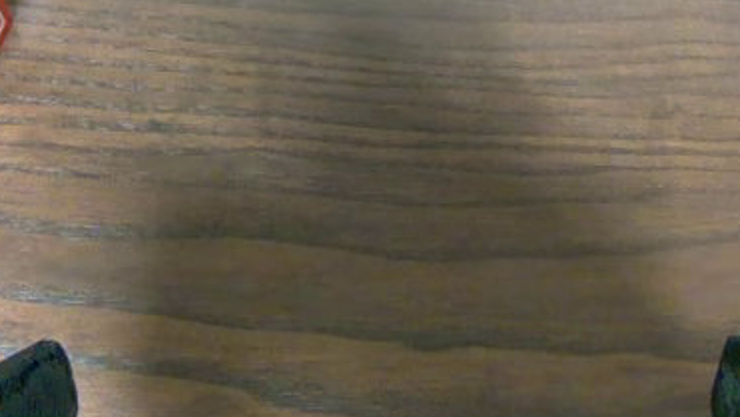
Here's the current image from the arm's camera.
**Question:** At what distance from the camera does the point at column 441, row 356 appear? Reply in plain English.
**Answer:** The camera sees the point at column 441, row 356 at a depth of 19.1cm.

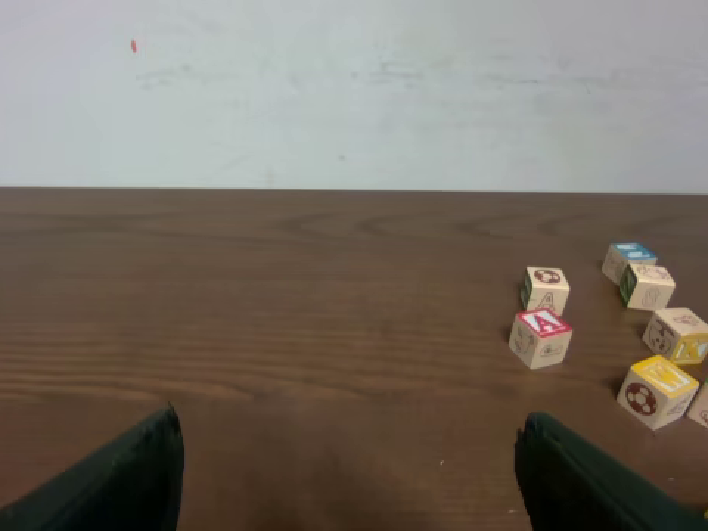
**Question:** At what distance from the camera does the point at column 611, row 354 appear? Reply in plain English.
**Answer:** The camera sees the point at column 611, row 354 at a depth of 36.2cm.

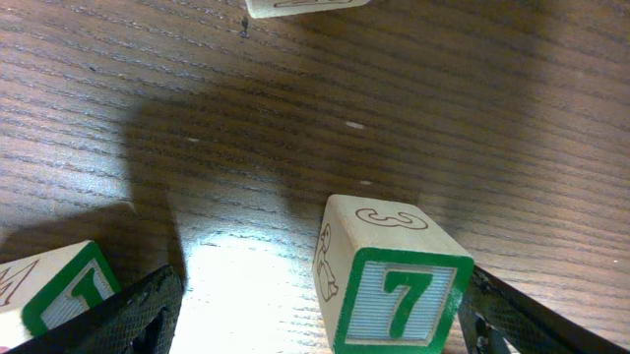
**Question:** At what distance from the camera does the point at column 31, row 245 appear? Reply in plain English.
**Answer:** The camera sees the point at column 31, row 245 at a depth of 8.8cm.

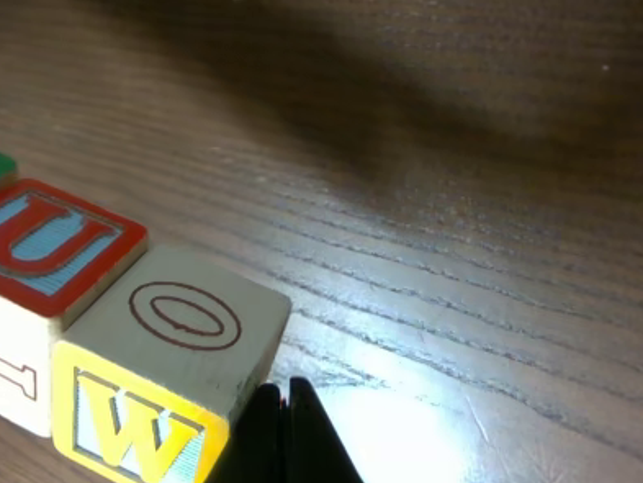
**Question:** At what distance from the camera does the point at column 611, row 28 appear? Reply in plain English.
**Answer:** The camera sees the point at column 611, row 28 at a depth of 13.4cm.

